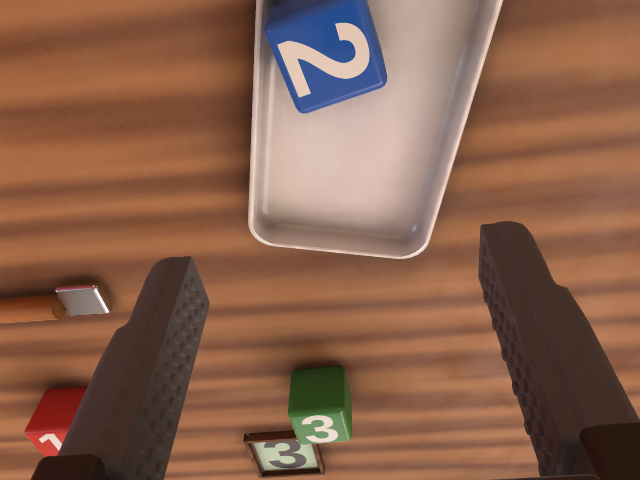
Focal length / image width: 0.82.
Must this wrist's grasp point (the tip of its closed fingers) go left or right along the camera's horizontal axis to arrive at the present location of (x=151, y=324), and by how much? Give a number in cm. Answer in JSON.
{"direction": "left", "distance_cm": 3.9}

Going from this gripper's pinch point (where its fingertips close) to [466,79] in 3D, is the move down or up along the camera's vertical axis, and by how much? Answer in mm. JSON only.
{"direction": "up", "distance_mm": 80}

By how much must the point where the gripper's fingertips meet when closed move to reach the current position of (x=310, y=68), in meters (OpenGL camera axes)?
(-0.008, 0.074, -0.078)

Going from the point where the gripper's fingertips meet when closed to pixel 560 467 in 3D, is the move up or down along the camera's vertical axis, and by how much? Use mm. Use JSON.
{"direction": "down", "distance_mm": 29}

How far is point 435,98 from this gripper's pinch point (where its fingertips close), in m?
0.157

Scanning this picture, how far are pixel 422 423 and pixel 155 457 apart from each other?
367mm

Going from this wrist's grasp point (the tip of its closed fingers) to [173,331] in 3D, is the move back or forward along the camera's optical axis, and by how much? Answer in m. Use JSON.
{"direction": "back", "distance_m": 0.017}

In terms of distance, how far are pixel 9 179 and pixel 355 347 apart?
0.241m

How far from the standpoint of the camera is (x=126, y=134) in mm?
276

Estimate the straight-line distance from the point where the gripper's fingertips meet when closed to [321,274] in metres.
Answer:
0.203

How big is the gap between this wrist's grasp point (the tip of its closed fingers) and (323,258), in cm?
19.4

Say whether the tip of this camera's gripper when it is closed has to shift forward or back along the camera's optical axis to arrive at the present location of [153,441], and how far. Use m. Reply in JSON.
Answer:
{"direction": "back", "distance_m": 0.032}

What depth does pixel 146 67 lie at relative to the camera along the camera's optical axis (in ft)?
0.834

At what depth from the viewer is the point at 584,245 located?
0.314 metres

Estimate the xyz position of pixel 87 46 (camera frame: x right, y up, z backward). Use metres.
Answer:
(-0.110, 0.091, -0.249)

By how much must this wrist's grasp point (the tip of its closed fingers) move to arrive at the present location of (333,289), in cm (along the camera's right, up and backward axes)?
(0.5, -2.6, -21.0)

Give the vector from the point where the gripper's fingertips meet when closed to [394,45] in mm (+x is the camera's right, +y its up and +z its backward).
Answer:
(30, 96, -112)

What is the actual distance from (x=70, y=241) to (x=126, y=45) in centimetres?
13.2

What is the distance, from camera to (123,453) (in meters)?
0.088

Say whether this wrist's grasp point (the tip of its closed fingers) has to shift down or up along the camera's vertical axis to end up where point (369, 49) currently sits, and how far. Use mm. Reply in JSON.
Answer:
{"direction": "up", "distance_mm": 80}
